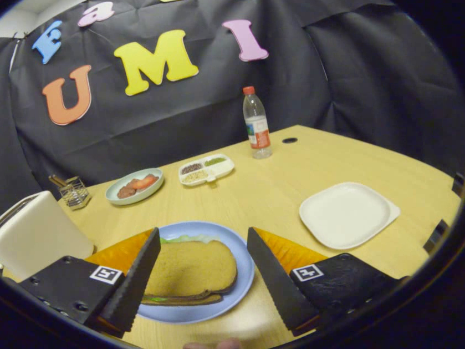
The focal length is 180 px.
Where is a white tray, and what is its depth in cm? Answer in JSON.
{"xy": [216, 170], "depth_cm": 48.3}
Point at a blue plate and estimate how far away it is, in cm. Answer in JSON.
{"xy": [207, 228], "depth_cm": 24.5}
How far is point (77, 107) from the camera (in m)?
0.65
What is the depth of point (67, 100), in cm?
62.5
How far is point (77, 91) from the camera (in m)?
0.63
